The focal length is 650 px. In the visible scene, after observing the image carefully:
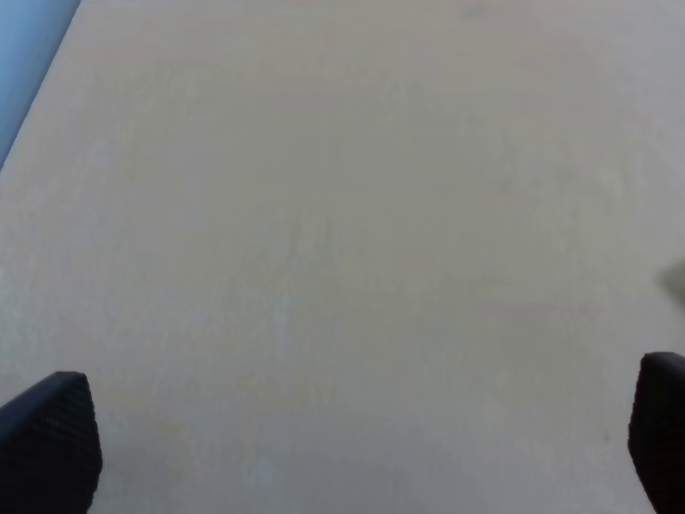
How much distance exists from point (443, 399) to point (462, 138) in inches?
7.86

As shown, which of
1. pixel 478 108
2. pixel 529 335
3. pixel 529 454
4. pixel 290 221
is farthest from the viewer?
pixel 478 108

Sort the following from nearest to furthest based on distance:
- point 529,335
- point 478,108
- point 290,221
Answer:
point 529,335
point 290,221
point 478,108

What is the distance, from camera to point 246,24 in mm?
545

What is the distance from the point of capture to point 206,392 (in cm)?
37.3

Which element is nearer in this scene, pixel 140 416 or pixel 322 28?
pixel 140 416

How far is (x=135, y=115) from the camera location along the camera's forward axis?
1.606ft

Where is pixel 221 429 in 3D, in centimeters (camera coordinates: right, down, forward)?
(-6.9, 9.5, 36.1)

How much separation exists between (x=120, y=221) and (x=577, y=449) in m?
0.31

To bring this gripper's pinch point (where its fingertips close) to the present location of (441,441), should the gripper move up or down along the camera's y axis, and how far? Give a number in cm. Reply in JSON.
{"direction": "down", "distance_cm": 7.2}

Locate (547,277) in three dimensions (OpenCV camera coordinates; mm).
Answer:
(126, 12, 411)

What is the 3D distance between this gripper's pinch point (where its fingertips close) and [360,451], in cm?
24.6

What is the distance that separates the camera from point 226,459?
13.86 inches

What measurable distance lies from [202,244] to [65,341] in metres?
0.10

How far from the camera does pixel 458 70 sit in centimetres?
51.3

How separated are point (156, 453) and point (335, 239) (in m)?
0.17

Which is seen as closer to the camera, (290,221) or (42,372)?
(42,372)

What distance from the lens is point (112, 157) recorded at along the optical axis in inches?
18.39

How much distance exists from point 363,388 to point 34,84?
36.1 cm

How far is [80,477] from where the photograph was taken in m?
0.11

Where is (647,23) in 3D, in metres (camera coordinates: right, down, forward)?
(0.247, -0.193, 0.541)

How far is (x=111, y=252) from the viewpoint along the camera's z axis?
42.5cm

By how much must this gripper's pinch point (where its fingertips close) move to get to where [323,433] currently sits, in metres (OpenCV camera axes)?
(-0.016, 0.068, 0.240)

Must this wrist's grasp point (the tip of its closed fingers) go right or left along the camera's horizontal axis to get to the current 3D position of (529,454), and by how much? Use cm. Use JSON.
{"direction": "right", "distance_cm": 9.5}

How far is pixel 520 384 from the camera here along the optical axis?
373mm

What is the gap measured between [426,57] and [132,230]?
0.26m

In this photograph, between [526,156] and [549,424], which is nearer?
[549,424]
